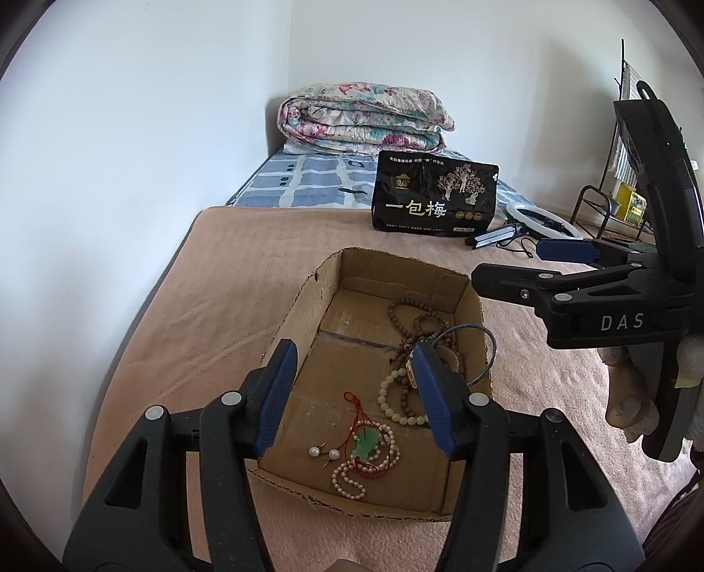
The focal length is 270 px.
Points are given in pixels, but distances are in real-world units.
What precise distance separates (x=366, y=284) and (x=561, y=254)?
0.231 meters

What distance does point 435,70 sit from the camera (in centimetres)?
119.8

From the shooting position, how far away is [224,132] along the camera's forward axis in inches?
21.68

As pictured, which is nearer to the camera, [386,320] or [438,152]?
[386,320]

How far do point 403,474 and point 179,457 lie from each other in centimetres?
18.0

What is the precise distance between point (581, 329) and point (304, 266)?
35.8 centimetres

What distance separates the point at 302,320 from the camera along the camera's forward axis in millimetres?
257

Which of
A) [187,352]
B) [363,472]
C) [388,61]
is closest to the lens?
[363,472]

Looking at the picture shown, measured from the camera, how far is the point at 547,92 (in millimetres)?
1201

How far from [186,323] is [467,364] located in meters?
0.319

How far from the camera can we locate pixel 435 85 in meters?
1.257

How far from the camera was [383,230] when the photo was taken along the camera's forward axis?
503 mm

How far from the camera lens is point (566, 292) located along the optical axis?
90 mm

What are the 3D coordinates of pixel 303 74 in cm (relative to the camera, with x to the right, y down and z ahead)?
(-27.7, -113.4, 118.7)

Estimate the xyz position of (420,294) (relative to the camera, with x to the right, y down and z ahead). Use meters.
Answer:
(0.084, 0.021, 0.331)

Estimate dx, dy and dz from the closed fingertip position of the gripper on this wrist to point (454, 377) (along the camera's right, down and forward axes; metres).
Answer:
(0.035, 0.000, -0.046)

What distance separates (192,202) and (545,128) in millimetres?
2155

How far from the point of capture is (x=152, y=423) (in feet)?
0.191

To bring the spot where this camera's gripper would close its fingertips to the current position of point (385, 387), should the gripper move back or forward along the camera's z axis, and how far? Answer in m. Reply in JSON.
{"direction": "forward", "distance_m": 0.107}

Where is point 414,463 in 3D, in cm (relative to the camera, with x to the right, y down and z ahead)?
(5.0, 15.3, 18.1)

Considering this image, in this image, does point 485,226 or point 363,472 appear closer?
point 363,472

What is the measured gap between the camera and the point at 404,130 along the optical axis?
40.06 inches

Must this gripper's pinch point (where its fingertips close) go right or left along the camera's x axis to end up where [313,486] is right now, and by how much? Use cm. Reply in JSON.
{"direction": "left", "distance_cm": 3.1}

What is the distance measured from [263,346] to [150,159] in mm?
325

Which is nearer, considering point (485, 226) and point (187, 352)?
point (187, 352)

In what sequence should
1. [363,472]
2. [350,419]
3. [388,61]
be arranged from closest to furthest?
[363,472] → [350,419] → [388,61]

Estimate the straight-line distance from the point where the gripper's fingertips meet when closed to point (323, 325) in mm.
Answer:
170
